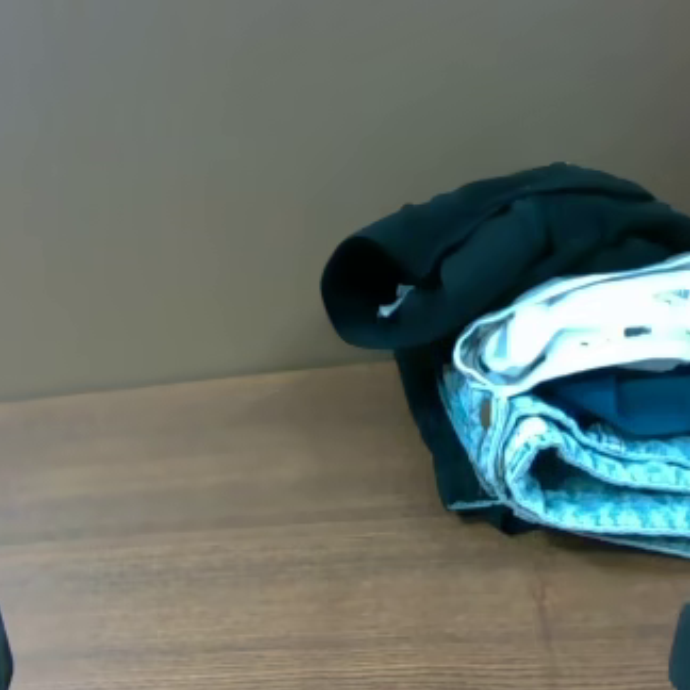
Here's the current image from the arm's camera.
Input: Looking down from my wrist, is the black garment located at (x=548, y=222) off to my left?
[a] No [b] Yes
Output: a
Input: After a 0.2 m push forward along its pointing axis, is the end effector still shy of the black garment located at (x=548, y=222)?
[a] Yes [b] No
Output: a
